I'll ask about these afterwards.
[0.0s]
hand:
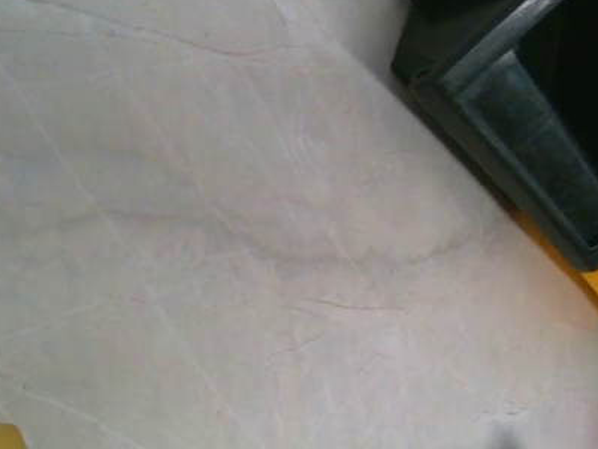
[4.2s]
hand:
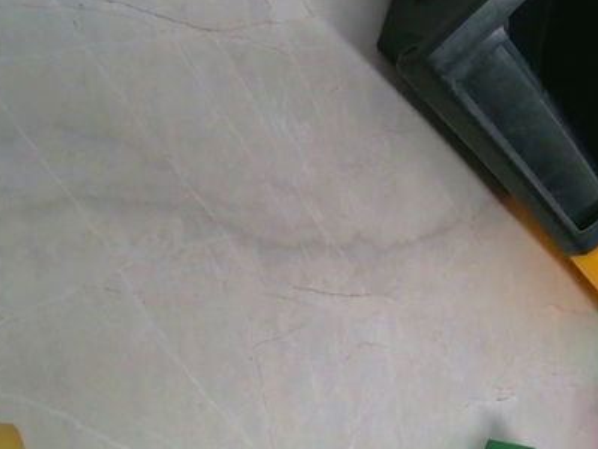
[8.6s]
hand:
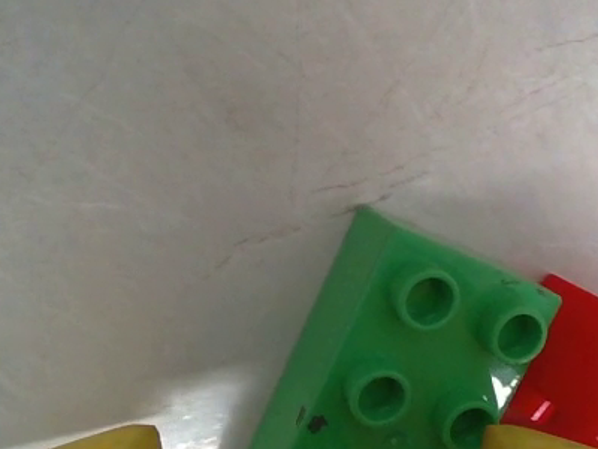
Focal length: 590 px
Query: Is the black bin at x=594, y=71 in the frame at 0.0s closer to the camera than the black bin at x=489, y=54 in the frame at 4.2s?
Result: no
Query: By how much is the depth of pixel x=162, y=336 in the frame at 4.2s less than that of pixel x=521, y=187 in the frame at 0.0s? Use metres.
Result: 0.063
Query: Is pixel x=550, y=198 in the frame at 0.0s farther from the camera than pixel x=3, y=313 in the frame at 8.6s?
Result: yes
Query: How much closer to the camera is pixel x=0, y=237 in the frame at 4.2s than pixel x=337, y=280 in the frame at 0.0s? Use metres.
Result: 0.064
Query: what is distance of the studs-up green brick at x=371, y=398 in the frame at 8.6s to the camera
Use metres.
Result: 0.088
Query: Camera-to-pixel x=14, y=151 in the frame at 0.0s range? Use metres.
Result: 0.117
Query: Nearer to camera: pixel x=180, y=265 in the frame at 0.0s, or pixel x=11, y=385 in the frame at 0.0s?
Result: pixel x=11, y=385 in the frame at 0.0s
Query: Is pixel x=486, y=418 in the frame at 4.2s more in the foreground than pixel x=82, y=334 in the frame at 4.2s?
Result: no
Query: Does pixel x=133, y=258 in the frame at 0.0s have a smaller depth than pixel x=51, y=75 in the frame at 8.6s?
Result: no
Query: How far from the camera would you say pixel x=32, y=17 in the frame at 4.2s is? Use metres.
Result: 0.118
